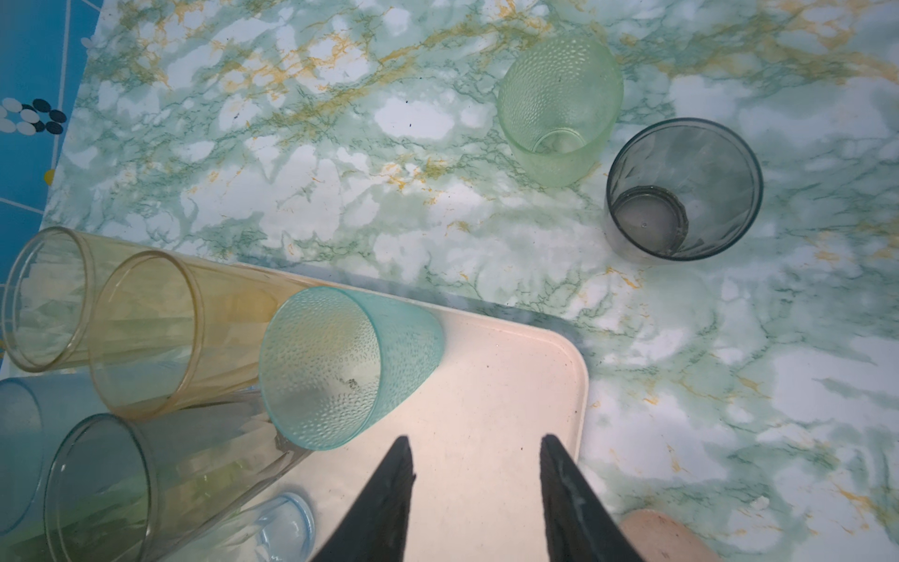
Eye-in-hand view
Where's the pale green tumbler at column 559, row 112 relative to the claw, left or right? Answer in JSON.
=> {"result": "right"}
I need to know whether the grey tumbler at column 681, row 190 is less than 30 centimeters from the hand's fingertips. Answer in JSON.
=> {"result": true}
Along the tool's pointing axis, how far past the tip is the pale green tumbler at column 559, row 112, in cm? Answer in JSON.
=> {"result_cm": 21.7}
